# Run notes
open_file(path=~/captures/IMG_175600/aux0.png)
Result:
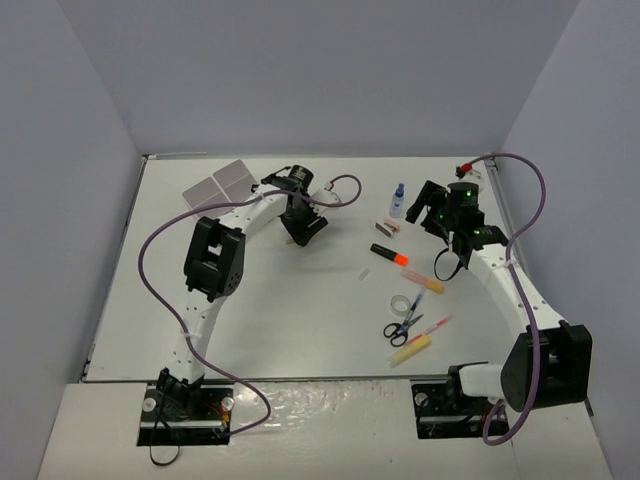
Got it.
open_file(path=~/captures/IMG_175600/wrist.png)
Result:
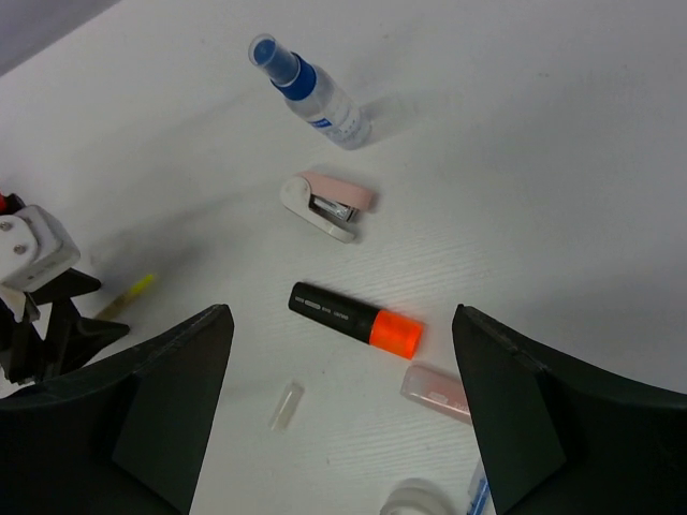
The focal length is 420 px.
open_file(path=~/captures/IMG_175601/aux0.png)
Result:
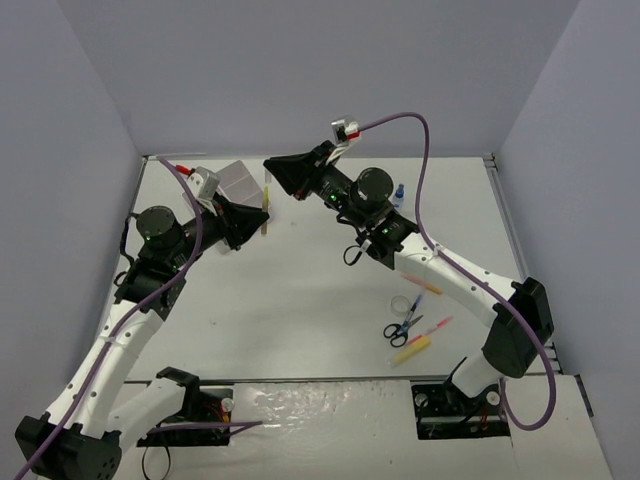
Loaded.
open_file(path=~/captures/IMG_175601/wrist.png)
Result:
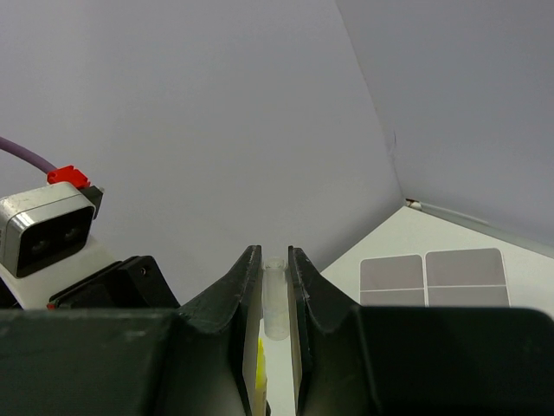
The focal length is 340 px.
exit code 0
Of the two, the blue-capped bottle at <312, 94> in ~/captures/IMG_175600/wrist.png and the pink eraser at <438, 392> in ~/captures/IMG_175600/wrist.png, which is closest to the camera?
the blue-capped bottle
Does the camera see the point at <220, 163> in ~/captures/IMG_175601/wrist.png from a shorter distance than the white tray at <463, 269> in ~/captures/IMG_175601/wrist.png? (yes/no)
no
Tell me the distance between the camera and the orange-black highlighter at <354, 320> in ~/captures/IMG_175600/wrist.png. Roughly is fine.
31cm
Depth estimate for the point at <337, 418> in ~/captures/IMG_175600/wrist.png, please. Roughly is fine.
33cm
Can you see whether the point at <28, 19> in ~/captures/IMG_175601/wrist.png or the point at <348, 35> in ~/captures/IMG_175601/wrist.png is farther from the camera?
the point at <348, 35> in ~/captures/IMG_175601/wrist.png
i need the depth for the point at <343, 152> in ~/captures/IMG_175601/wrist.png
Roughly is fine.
74cm
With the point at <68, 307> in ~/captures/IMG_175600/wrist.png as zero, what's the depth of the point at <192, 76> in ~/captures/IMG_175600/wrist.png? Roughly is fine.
6cm
